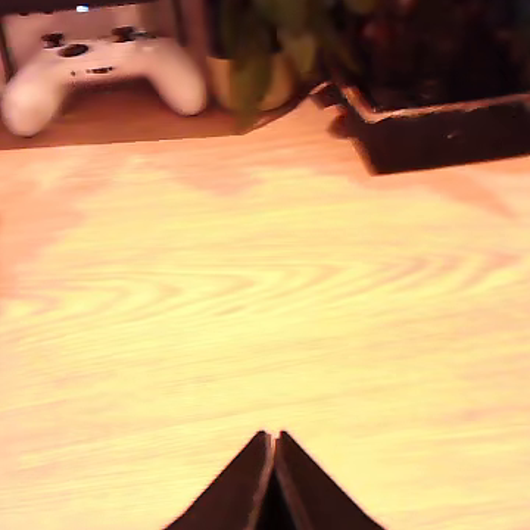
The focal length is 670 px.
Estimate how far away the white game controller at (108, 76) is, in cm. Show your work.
True size ~ 15.0 cm
Edge pixels: (3, 90), (194, 65)
Size in pixels = sqrt((194 - 3)**2 + (90 - 65)**2) = 193 px
Depth = focal length * true size / size in pixels = 670 * 15.0 / 193 = 52.1 cm
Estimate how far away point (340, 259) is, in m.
0.365
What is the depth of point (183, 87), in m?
0.523
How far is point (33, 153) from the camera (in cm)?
50.6
